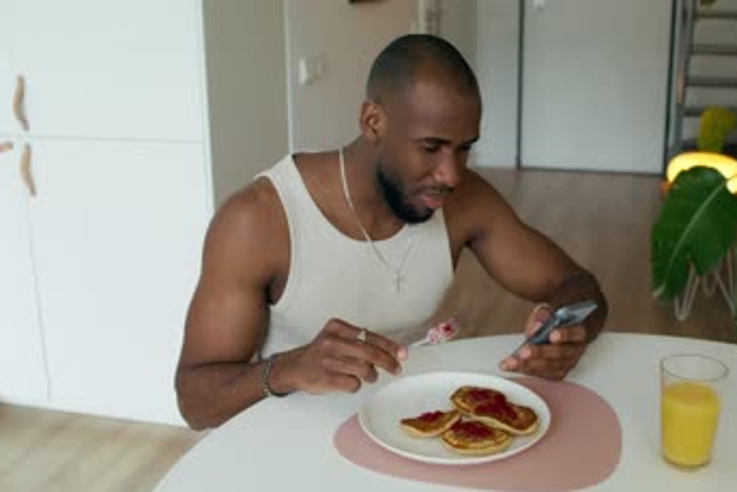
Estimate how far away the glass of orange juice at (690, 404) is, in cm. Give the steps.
Edge pixels: (694, 353), (694, 469)
True size ≈ 14.1 cm
Size in pixels = 469 − 353 = 116 px
Focal length ≈ 980 px
Depth = focal length × true size / size in pixels = 980 × 14.1 / 116 = 119.1 cm
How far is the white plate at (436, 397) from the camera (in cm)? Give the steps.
Edge pixels: (358, 417), (551, 417)
True size ≈ 26.5 cm
Size in pixels = 551 − 358 = 193 px
Depth = focal length × true size / size in pixels = 980 × 26.5 / 193 = 134.6 cm
